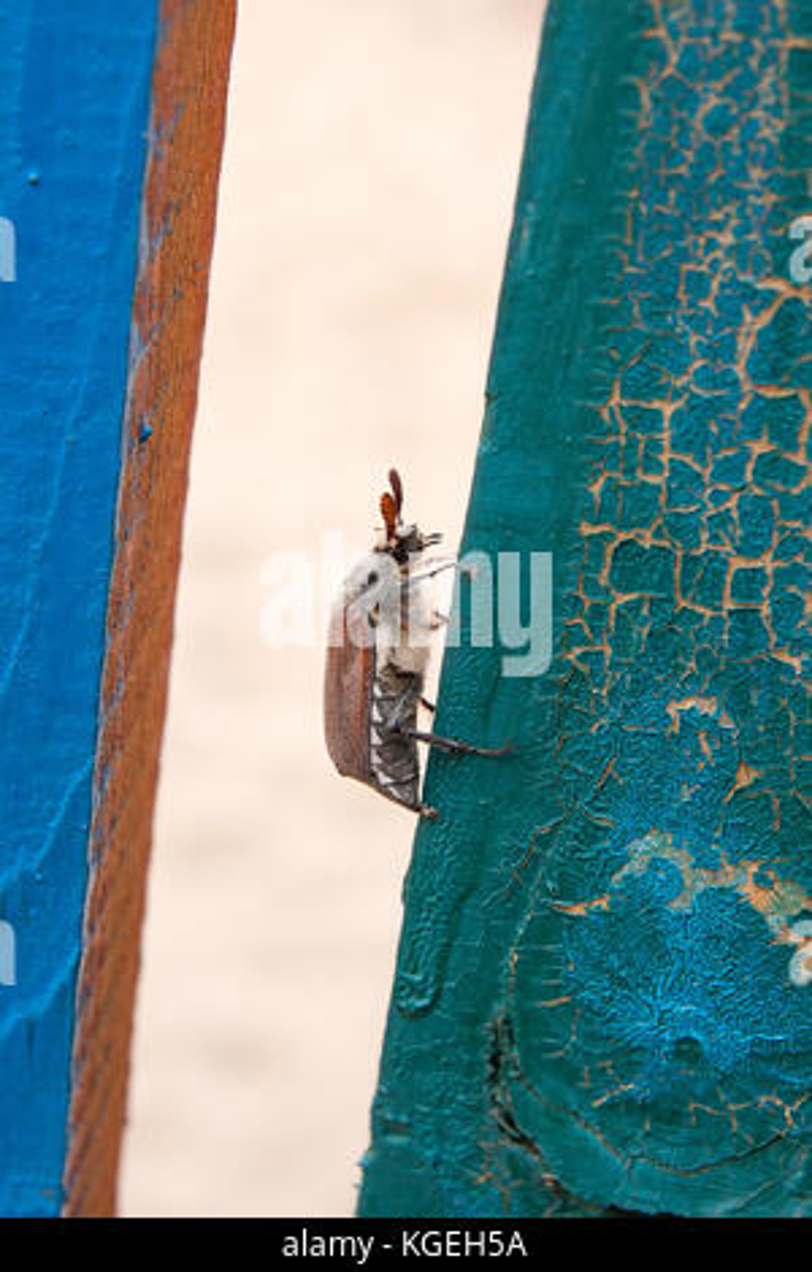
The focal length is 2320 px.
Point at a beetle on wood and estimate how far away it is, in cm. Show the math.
Location: (385, 661)
Edge pixels: (382, 794), (393, 469)
Size in pixels = sqrt((393 - 382)^2 + (794 - 469)^2) = 325 px
Physical size ≈ 2.7 cm
Distance = focal length * physical size / size in pixels = 2320 * 2.7 / 325 = 19.3 cm
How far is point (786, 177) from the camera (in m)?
0.139
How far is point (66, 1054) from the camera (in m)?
0.155
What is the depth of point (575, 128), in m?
0.140
